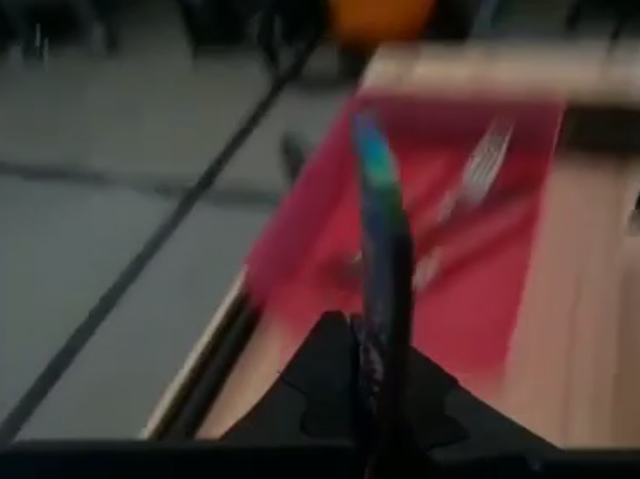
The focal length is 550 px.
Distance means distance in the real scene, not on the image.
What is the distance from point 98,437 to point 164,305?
1.376 feet

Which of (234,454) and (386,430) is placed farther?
(386,430)

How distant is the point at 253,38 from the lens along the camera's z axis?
272.5 cm

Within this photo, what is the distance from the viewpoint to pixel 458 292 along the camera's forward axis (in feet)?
1.359

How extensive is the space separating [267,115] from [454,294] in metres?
2.001

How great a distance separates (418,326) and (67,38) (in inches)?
148.27

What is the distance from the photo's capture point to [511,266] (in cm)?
42.0

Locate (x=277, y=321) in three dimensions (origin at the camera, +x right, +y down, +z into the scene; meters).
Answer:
(-0.033, 0.062, 0.420)

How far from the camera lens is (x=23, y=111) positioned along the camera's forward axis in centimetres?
286.0

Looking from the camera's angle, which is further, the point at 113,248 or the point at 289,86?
the point at 289,86

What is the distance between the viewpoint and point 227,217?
6.144ft

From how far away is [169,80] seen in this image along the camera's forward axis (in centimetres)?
273.8

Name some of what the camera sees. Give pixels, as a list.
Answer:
- blue-handled fork [378,244]

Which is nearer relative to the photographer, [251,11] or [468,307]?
[468,307]

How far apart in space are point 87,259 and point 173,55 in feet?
4.917

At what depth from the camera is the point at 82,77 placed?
3003mm

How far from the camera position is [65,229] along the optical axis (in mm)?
2032

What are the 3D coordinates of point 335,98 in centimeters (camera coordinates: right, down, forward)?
(6.1, -58.0, 228.1)
